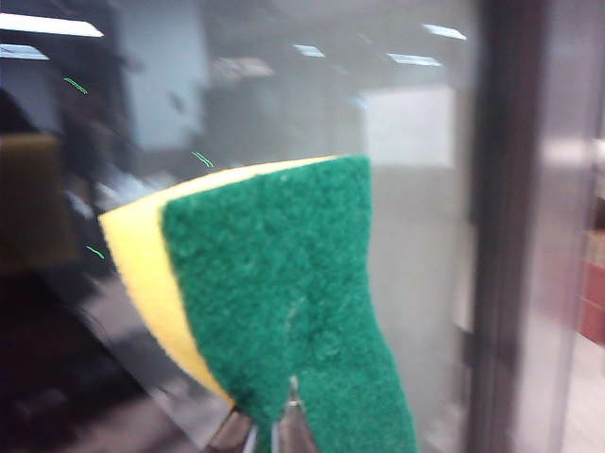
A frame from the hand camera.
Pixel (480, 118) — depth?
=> 58.8 cm.
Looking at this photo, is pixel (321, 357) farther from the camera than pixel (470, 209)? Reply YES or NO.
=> NO.
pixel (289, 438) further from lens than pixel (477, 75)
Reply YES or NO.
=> NO.
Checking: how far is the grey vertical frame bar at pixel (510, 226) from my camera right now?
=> 58.0 cm.
